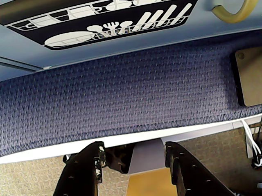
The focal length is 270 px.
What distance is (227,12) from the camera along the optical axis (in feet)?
0.64

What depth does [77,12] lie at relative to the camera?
6.41 inches

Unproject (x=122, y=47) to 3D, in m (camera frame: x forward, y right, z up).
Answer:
(0.263, -0.017, 0.048)

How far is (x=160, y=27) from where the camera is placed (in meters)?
0.22

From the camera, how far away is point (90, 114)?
29.1cm

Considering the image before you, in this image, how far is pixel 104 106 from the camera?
11.42 inches

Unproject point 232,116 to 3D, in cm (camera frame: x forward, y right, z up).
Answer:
(30.1, 10.5, -2.3)

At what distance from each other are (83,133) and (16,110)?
8.0 cm

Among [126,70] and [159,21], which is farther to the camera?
[126,70]

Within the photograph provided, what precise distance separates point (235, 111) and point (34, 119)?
0.23 metres

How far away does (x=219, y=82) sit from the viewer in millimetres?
291

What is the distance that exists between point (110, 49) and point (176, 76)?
77 millimetres

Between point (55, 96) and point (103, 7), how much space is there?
15.4 centimetres

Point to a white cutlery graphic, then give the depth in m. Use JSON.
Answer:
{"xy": [110, 26], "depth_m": 0.198}

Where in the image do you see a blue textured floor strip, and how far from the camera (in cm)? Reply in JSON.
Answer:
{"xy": [123, 93], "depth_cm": 28.8}

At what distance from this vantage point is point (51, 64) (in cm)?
27.0

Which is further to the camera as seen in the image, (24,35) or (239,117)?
(239,117)

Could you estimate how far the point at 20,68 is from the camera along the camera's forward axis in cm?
25.8
